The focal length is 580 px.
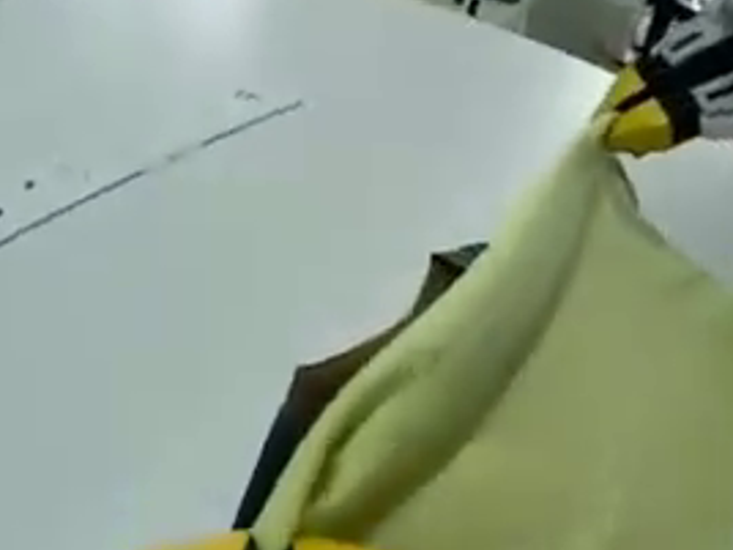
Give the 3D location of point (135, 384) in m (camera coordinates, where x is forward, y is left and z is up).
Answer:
(0.233, 0.099, -0.047)

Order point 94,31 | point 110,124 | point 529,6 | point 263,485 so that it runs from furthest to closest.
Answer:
point 529,6 > point 94,31 > point 110,124 > point 263,485

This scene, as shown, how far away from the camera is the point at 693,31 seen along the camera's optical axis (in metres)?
0.29

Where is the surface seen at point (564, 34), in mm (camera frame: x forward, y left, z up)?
(2403, -948, 1093)

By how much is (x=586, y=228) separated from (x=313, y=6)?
567mm

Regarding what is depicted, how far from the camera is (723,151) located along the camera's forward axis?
593 millimetres

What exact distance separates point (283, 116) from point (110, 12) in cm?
38.3

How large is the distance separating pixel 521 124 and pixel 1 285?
0.44 m

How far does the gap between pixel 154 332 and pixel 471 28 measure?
0.66 meters

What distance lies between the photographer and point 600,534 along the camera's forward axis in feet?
0.60

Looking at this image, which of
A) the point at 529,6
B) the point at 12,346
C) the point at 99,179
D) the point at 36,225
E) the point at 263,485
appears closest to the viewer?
the point at 263,485

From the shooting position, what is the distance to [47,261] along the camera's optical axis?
0.918ft

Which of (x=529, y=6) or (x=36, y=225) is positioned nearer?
(x=36, y=225)

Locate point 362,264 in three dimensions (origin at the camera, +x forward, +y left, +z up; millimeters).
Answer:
(319, 2, 6)

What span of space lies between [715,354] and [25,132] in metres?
0.49

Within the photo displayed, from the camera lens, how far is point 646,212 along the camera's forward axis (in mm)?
428

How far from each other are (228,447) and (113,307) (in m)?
0.10

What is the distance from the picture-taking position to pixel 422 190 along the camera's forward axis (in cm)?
38.8

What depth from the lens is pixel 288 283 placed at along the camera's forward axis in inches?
11.73

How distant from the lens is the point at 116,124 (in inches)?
15.87

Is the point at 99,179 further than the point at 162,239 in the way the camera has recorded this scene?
Yes

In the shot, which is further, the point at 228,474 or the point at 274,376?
the point at 274,376

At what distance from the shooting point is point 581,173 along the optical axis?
11.81 inches
